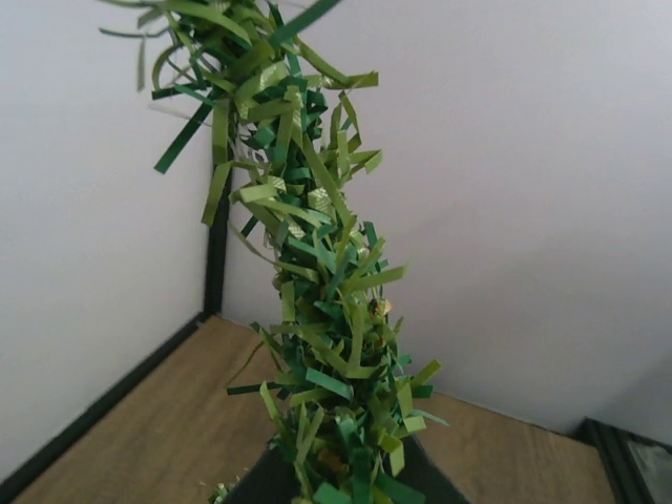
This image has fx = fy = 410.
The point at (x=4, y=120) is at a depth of 0.35 metres.
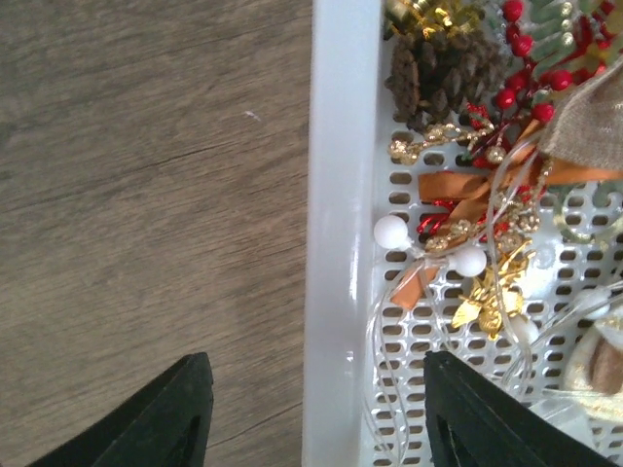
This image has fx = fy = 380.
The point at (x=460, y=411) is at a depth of 0.07 metres.
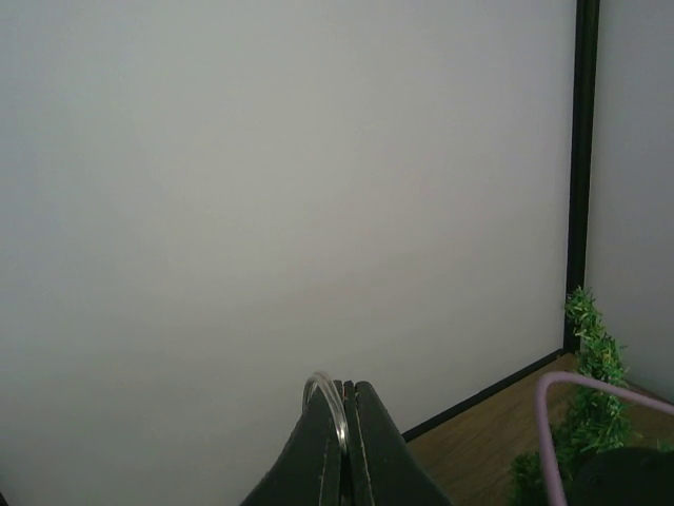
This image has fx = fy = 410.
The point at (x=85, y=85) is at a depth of 0.50 metres.
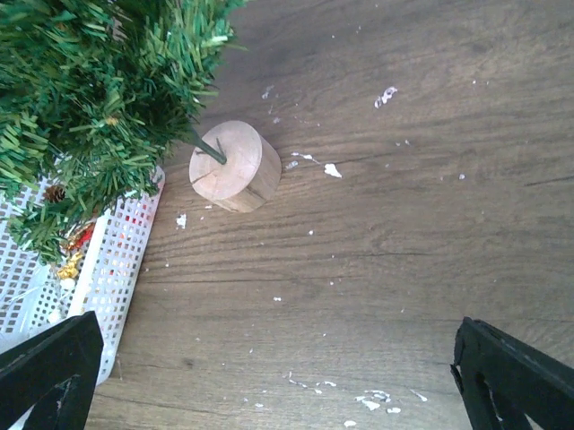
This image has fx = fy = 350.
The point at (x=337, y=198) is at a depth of 0.37 metres.
